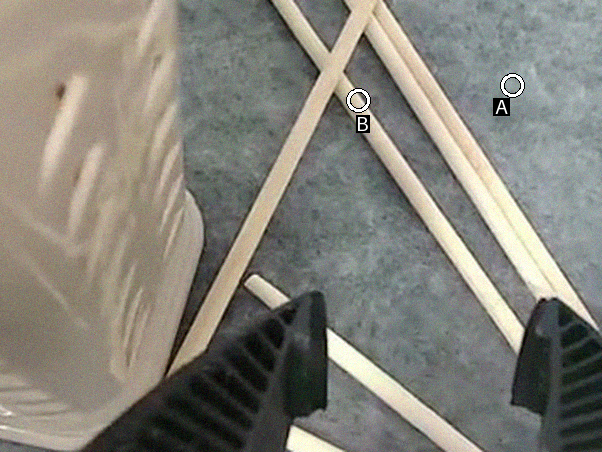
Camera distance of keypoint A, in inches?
around 9.7 in
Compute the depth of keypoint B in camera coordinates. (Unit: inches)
around 9.1 in
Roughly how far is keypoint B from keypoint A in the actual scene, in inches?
around 2.2 in
